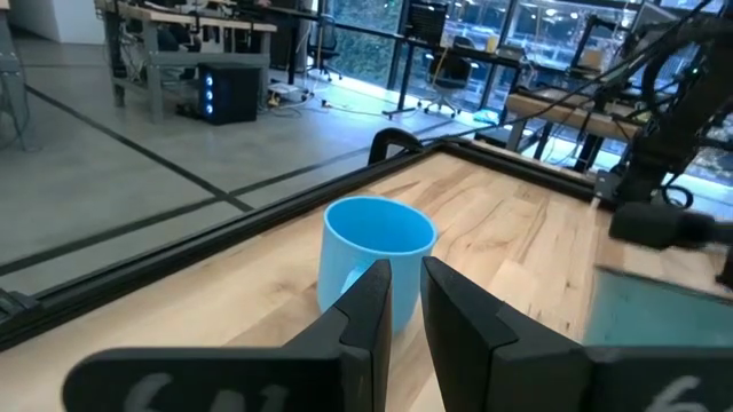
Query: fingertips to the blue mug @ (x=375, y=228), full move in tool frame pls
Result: 0.007 metres left, 0.071 metres down and 0.203 metres forward
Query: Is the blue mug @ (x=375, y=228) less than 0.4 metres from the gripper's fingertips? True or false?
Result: true
